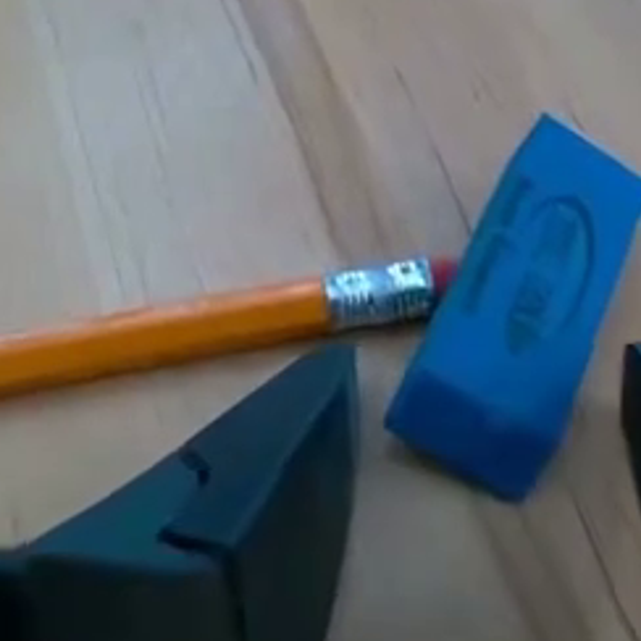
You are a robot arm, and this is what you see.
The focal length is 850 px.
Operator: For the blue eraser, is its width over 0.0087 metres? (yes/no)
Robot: Yes
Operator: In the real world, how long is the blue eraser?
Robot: About 0.049 metres
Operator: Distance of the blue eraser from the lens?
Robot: About 0.110 metres
